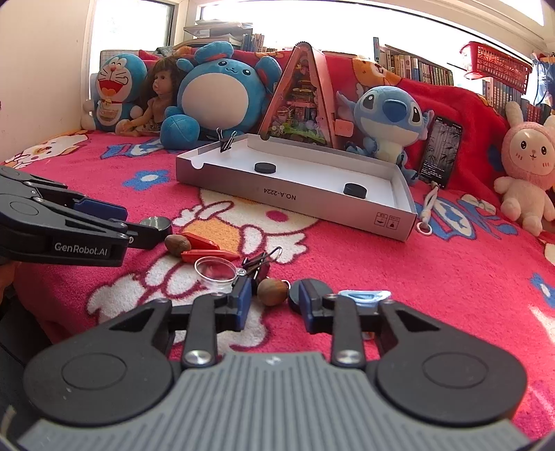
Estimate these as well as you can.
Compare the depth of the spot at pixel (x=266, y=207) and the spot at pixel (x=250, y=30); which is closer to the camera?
The spot at pixel (x=266, y=207)

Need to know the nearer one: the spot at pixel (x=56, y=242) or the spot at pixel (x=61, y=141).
The spot at pixel (x=56, y=242)

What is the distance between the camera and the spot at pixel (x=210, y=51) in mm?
474 mm

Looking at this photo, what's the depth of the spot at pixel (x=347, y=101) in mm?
512 mm

